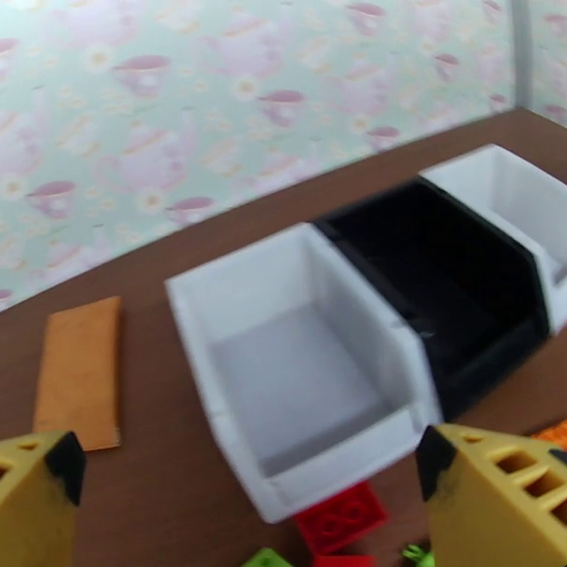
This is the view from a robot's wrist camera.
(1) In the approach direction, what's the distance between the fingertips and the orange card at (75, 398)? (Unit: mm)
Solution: Something like 165 millimeters.
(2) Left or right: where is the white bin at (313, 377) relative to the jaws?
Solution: Right, that's it.
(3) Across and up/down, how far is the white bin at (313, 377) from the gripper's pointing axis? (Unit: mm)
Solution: The in-plane displacement from the gripper axis to the white bin at (313, 377) amounts to 54 millimeters right and 121 millimeters down.
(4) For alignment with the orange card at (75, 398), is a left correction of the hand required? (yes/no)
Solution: yes
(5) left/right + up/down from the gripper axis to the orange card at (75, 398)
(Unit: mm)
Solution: It's 147 millimeters left and 157 millimeters down in the gripper's frame.
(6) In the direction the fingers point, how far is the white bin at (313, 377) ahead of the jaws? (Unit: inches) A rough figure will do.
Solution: Roughly 6 inches ahead of the tips.
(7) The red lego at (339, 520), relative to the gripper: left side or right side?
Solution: The answer is right.
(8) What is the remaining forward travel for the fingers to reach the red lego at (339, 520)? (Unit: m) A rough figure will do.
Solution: 0.04 meters forward.
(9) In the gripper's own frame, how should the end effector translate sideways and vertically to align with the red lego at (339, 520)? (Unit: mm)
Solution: To center the red lego at (339, 520) on the tool axis, the gripper moves 55 millimeters right and 131 millimeters down.
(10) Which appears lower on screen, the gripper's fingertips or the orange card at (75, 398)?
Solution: The gripper's fingertips are lower in the frame.
